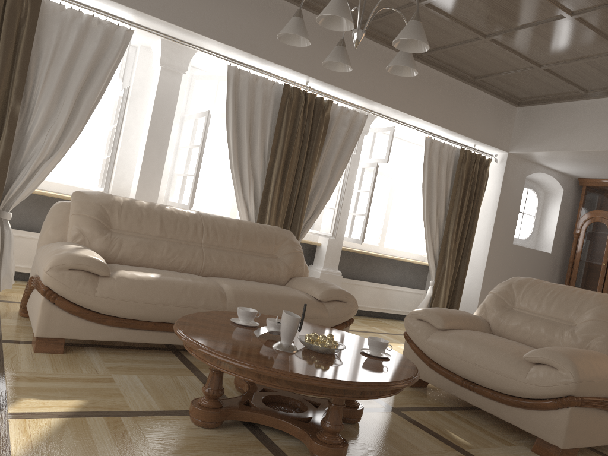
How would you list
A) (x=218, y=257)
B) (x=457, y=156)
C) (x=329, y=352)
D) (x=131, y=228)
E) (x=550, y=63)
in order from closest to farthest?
1. (x=329, y=352)
2. (x=131, y=228)
3. (x=218, y=257)
4. (x=550, y=63)
5. (x=457, y=156)

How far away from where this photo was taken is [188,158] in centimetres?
499

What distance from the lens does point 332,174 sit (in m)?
5.31

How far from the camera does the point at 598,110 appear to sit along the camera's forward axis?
17.9 feet

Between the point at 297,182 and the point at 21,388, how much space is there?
3.14 m

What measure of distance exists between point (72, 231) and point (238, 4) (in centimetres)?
236

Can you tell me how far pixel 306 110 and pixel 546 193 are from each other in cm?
399

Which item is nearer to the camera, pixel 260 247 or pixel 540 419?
pixel 540 419

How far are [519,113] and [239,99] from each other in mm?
3522

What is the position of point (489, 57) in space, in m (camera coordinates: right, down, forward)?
(1.79, -1.65, 5.09)

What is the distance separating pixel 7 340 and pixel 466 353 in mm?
2652

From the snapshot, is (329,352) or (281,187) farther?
(281,187)

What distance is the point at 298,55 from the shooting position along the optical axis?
474cm

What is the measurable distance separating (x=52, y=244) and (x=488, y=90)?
4854mm

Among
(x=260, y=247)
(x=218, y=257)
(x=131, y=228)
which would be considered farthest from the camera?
(x=260, y=247)

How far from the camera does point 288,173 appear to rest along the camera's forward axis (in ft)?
16.2

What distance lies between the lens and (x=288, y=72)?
4835 millimetres

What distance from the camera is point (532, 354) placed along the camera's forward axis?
2901 millimetres

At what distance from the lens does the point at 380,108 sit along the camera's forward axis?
545 centimetres

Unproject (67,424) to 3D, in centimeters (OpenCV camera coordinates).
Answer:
(-92, 76, 204)

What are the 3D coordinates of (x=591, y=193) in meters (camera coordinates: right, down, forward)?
(3.75, -0.45, 6.86)

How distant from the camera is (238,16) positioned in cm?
441
